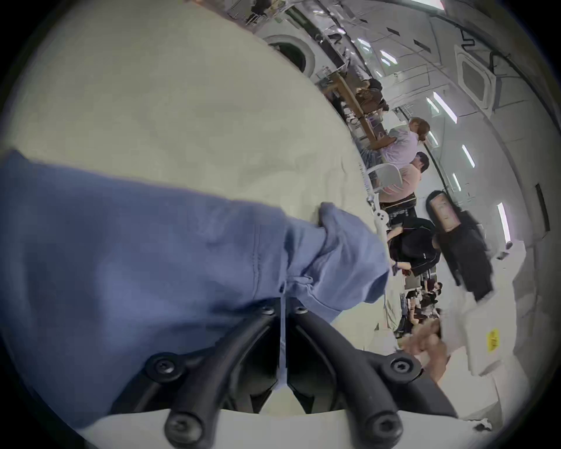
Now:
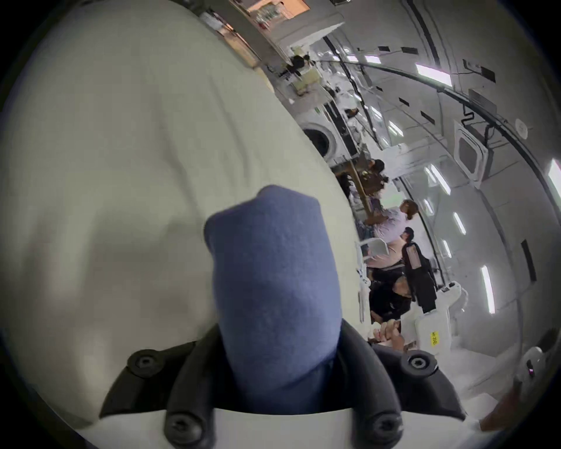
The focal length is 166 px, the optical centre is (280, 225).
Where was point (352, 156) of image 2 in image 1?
[339, 68]
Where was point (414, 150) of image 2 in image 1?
[412, 79]
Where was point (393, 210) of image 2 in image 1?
[401, 129]
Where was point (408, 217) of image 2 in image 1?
[419, 138]
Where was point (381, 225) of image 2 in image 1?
[389, 148]
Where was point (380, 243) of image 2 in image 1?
[391, 170]
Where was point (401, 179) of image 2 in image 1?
[401, 110]
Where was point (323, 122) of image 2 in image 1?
[290, 31]
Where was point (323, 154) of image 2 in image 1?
[302, 69]
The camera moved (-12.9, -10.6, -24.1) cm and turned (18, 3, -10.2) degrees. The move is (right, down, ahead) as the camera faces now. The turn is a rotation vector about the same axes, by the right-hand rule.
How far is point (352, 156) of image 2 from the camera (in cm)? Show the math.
Match in image 1: (339, 68)
Lens distortion: too large to triangulate
Estimated depth: about 136.0 cm
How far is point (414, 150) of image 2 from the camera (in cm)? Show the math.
Match in image 1: (412, 79)
Lens distortion: too large to triangulate
Estimated depth: about 484.0 cm
